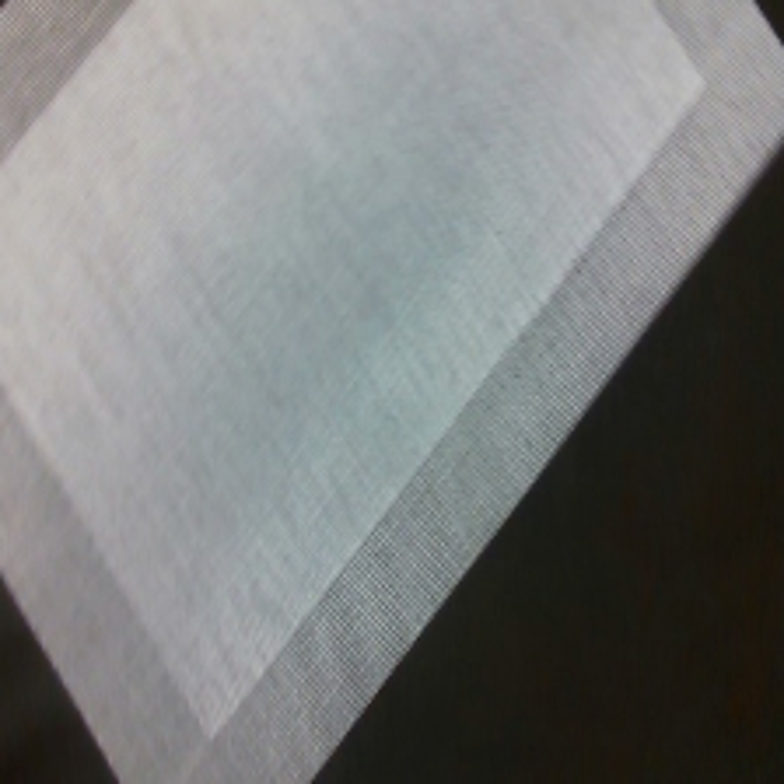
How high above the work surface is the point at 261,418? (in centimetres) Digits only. 0.0
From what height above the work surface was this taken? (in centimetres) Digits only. 44.3
